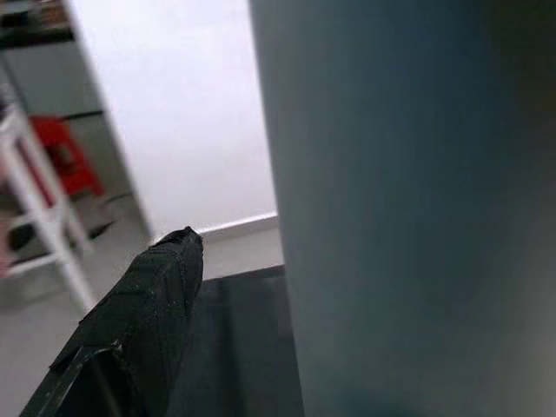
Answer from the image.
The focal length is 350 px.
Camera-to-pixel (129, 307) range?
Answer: 6.7 cm.
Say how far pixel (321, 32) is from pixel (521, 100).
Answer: 3.2 cm.
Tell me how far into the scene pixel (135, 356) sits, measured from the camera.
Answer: 6.3 cm.
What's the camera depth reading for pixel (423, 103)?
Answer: 5.2 cm.
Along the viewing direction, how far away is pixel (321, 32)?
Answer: 5.6 cm.
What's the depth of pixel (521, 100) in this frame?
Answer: 5.1 cm.
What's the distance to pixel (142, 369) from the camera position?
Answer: 6.5 cm.
